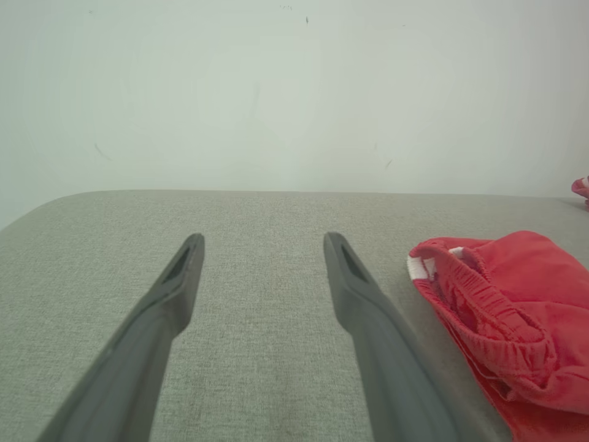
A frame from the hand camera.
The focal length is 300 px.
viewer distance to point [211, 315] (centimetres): 23.1
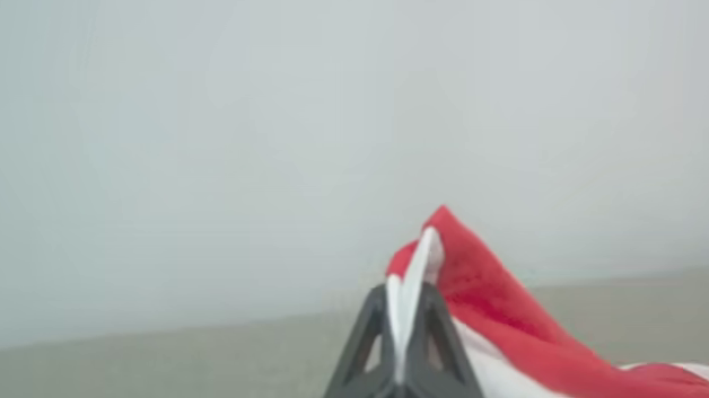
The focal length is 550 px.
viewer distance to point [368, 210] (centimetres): 59.0
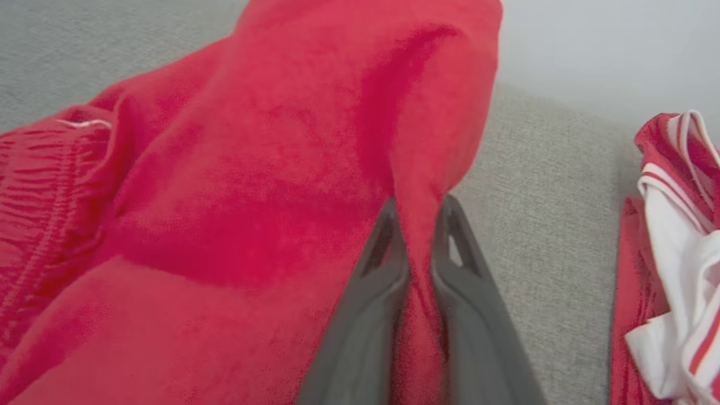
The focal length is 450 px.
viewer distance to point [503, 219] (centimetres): 20.2
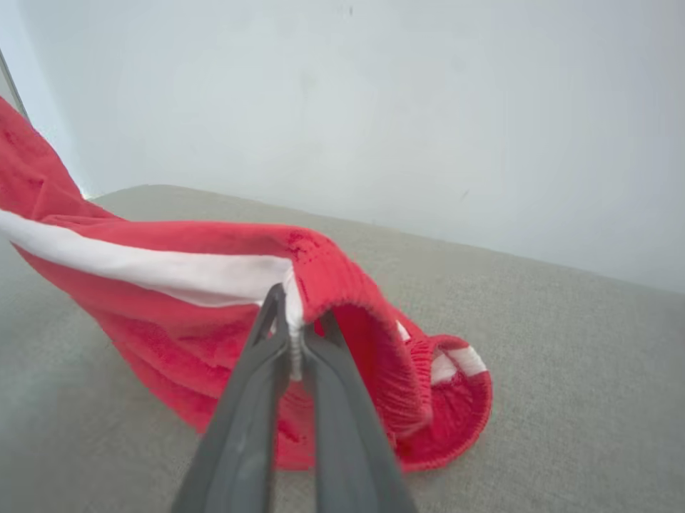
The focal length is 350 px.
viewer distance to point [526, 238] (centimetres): 53.6
